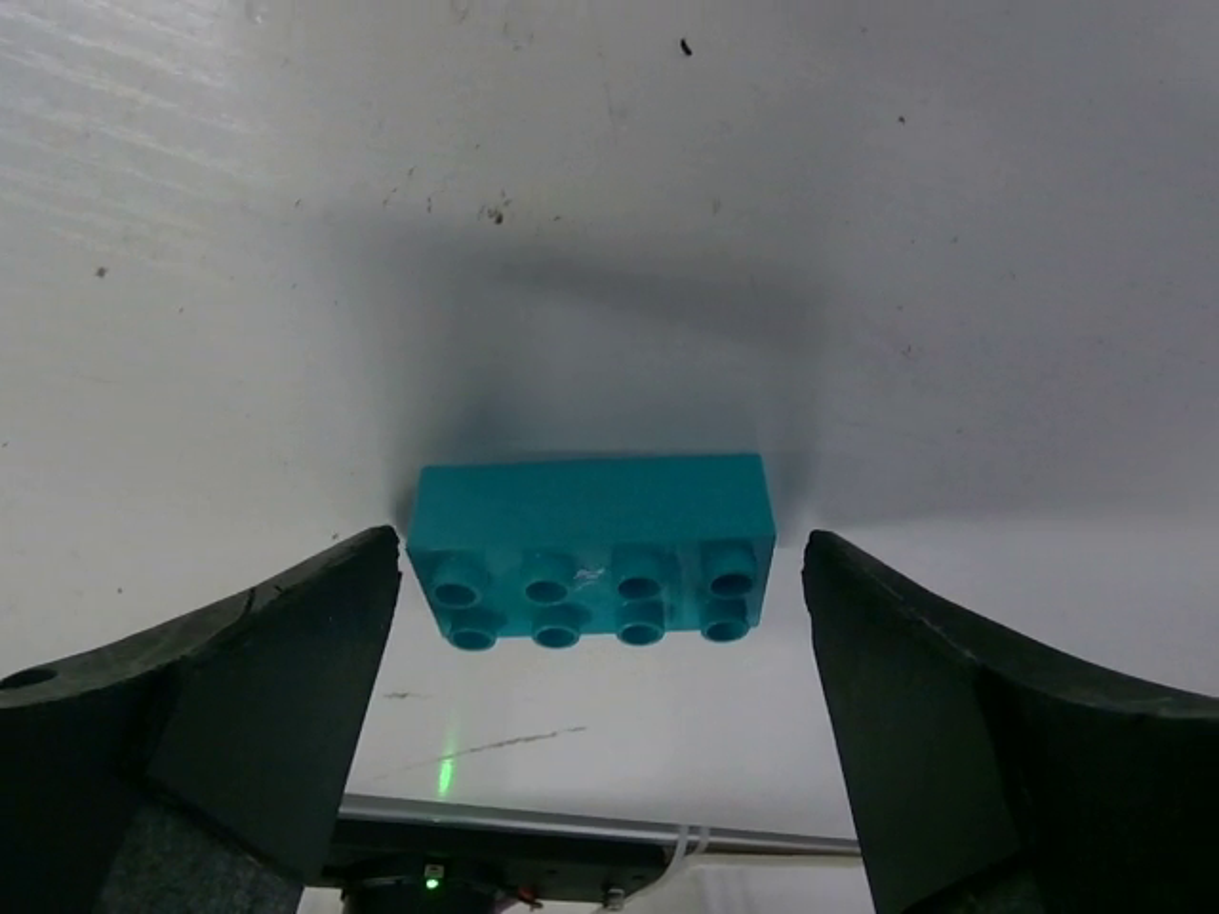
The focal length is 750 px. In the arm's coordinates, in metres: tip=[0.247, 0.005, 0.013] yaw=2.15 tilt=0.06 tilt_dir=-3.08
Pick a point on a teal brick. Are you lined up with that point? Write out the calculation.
Teal brick: at (587, 511)
Where the gripper would land: (597, 545)
Offset right in the picture ≈ -0.001 m
Offset up in the picture ≈ 0.017 m
Picture right, in the arm's axes = (cos(yaw), sin(yaw)) = (cos(2.15), sin(2.15)) = (-0.547, 0.837)
Picture up, in the arm's axes = (-sin(yaw), cos(yaw)) = (-0.837, -0.547)
Move = offset right · picture right + offset up · picture up = -0.001 · (-0.547, 0.837) + 0.017 · (-0.837, -0.547) = (-0.014, -0.010) m
Target = tip + move = (0.247, 0.005) + (-0.014, -0.010) = (0.233, -0.005) m
Distance to move = √((-0.014)² + (-0.010)²) = 0.017 m
Lined up (within 0.02 m)? 0.017 < 0.02, so yes
